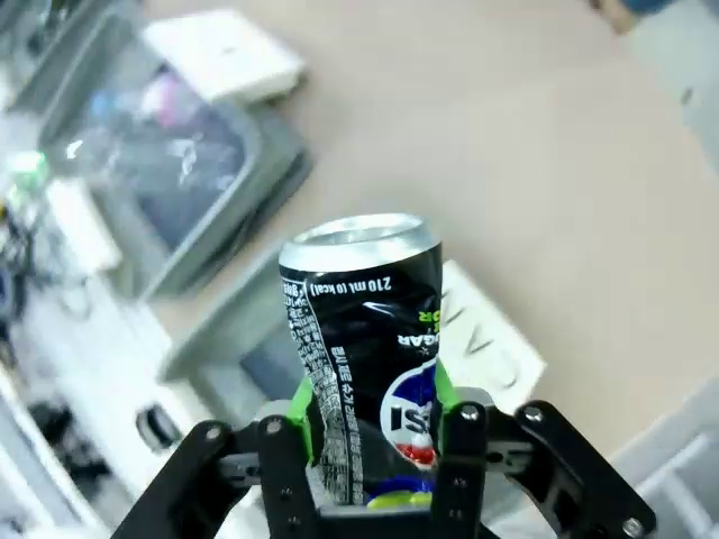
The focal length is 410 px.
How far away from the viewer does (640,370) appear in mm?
336

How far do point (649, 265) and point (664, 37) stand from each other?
24.9cm

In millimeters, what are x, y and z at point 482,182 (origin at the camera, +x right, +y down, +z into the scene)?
(112, -86, 356)

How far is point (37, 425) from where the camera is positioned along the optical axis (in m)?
0.643

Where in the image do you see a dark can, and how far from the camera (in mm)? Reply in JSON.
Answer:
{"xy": [366, 347], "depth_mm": 114}

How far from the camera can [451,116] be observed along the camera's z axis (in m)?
0.355

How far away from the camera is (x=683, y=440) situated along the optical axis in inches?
13.25

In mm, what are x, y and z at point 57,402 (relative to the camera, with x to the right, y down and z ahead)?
(-674, 280, 711)

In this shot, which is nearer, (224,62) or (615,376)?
(224,62)

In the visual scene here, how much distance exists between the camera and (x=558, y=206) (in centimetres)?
34.2

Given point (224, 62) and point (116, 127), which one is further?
point (116, 127)

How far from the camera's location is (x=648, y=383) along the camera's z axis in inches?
13.20

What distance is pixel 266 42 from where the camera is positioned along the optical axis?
34.9 centimetres

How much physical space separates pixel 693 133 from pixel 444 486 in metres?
0.433

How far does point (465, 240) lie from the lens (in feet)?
1.198

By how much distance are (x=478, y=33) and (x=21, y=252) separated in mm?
901

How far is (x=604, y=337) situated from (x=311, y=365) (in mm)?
336

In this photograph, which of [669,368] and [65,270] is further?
[65,270]
